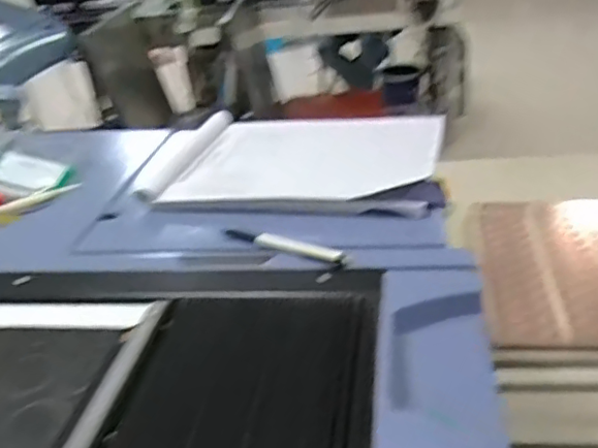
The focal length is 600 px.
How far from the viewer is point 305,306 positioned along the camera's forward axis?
1.554ft

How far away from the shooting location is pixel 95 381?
1.413 ft

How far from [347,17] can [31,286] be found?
2231mm

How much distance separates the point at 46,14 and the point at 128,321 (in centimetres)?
225.2

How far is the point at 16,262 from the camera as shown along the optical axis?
0.578 metres

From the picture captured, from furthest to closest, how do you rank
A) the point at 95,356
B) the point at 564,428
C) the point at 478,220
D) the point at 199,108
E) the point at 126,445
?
the point at 199,108 > the point at 564,428 > the point at 478,220 > the point at 95,356 > the point at 126,445

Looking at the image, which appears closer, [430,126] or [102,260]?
[102,260]

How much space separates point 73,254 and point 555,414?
1.206m

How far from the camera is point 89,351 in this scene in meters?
0.463

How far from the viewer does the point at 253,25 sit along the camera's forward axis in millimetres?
2550

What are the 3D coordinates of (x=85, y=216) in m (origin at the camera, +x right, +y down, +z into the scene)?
(-0.229, -0.008, 0.648)

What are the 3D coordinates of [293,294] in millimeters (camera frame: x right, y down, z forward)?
(-4, 57, 486)

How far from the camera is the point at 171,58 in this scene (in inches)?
109.35

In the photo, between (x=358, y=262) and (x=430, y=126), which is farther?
(x=430, y=126)

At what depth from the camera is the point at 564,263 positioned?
32.06 inches

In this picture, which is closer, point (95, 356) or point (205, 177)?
point (95, 356)

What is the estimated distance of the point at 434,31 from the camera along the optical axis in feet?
8.286

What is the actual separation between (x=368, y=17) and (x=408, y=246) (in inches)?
83.70

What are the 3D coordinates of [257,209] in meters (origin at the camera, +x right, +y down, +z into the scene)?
(-0.041, -0.015, 0.594)

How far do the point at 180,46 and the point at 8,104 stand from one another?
3.793 ft

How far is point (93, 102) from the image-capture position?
2.363 m

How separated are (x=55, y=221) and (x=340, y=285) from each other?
0.338 meters

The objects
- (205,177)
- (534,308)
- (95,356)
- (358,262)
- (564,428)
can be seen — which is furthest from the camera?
(564,428)
